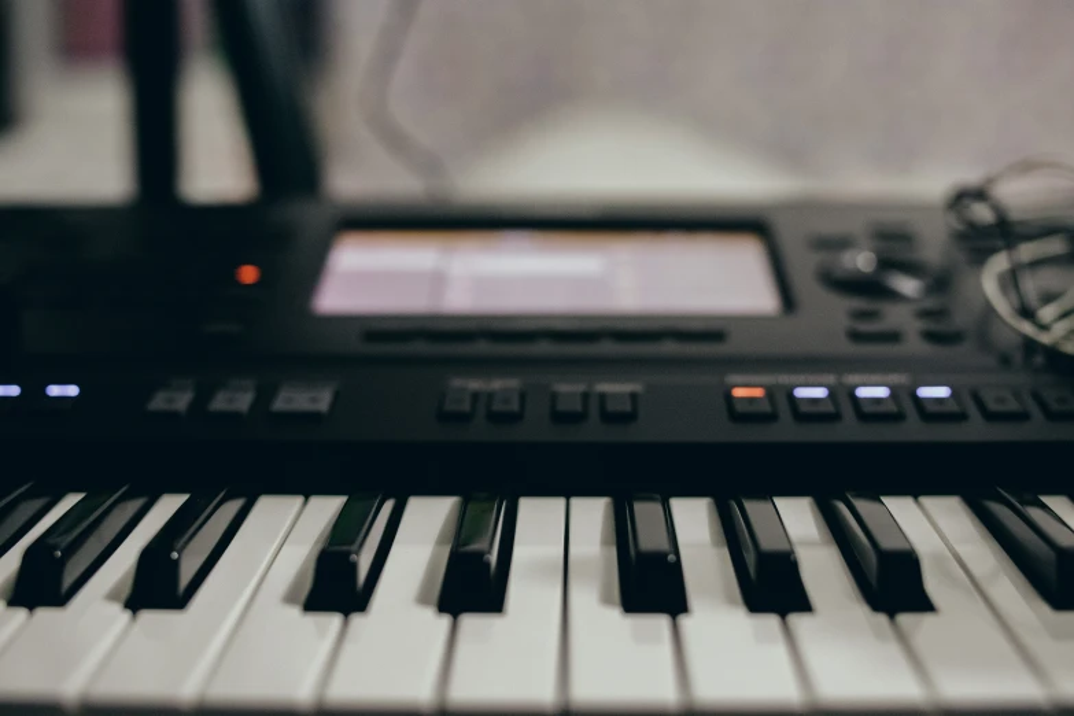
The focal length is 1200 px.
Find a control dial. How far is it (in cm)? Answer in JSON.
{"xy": [881, 275], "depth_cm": 34.6}
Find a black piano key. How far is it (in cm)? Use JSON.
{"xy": [77, 546], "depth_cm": 28.1}
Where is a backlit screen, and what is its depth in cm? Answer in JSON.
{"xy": [547, 275], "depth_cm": 35.5}
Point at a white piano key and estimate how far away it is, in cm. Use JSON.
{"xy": [195, 628], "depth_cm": 26.4}
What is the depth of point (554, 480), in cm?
30.3
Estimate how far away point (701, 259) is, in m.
0.360
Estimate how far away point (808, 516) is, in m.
0.296
